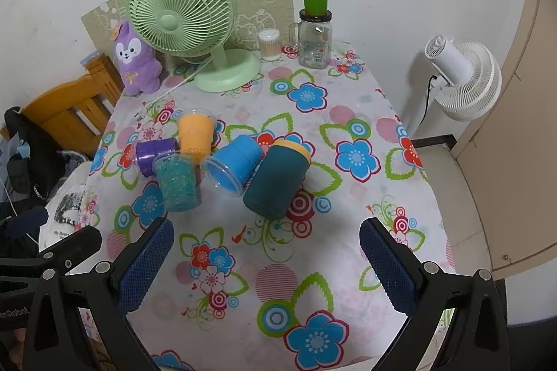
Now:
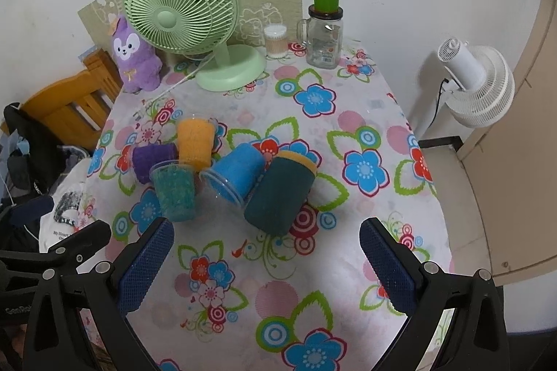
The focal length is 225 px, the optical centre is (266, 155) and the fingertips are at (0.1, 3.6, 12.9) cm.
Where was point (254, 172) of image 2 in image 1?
[252, 161]
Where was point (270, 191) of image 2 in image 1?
[267, 176]
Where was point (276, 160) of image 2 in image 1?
[272, 148]
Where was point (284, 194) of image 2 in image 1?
[280, 179]
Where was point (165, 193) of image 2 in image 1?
[167, 182]
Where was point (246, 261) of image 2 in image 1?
[245, 246]
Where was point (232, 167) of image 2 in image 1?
[231, 156]
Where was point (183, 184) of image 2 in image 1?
[185, 173]
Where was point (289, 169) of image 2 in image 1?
[285, 156]
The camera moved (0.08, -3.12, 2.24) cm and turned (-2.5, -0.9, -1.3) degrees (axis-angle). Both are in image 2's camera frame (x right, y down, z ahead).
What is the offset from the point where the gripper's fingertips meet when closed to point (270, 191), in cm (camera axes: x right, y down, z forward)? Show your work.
Same point in image 1: (267, 176)
Lens distortion: small
Corrected for the turn = (267, 176) rotated by (2.5, 0.9, 1.3) degrees = (270, 166)
Shift in y = 166 − 191 = -25 px
Pixels from centre = 166 − 155 = 11 px
Depth = (focal length × move down − pixels from centre × move ahead) / shift = (225 × (-3.12) − 11 × 2.24) / (-25) = (-702 − 24.64) / (-25) = -726.64 / (-25) = 29.1 cm
Right of the camera = (x − centre x) × depth / focal length = (270 − 266) × 29.1 / 225 = 0.5 cm
Down from the camera = (y − centre y) × depth / focal length = (191 − 155) × 29.1 / 225 = 4.7 cm
From the fingertips = (right, down, depth) − fingertips = (0.5, 4.7, 29.1) − (0.1, 3.6, 12.9) = (0.4, 1.1, 16.2) cm
Would closing now pinch that exact spot? no
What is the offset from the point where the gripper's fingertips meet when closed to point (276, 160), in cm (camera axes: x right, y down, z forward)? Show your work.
Same point in image 1: (272, 148)
Lens distortion: small
Corrected for the turn = (272, 148) rotated by (2.5, 0.9, 1.3) degrees = (276, 138)
Shift in y = 138 − 160 = -22 px
Pixels from centre = 138 − 155 = -17 px
Depth = (focal length × move down − pixels from centre × move ahead) / shift = (225 × (-3.12) − (-17) × 2.24) / (-22) = (-702 − (-38.08)) / (-22) = -663.92 / (-22) = 30.2 cm
Right of the camera = (x − centre x) × depth / focal length = (276 − 266) × 30.2 / 225 = 1.3 cm
Down from the camera = (y − centre y) × depth / focal length = (160 − 155) × 30.2 / 225 = 0.7 cm
From the fingertips = (right, down, depth) − fingertips = (1.3, 0.7, 30.2) − (0.1, 3.6, 12.9) = (1.2, -2.9, 17.3) cm
Would closing now pinch that exact spot? no
